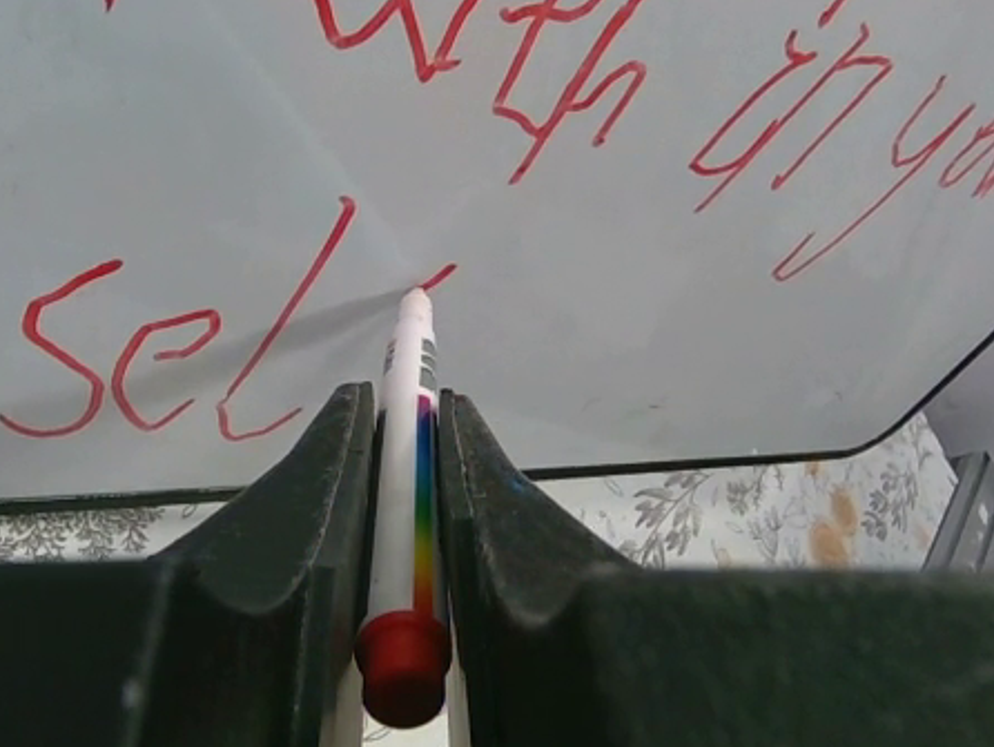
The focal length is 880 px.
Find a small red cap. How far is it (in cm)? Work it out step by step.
Pixel: (404, 647)
Edges: (402, 612), (402, 728)
Apparent span = 728 − 612 = 116 px
True span ≈ 1.1 cm
Distance = focal length × true span ÷ apparent span = 880 × 1.1 ÷ 116 = 8.3 cm
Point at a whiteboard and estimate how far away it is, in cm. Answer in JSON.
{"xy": [741, 72], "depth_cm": 20.5}
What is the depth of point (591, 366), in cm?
27.0
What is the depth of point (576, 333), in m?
0.254
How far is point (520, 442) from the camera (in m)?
0.288
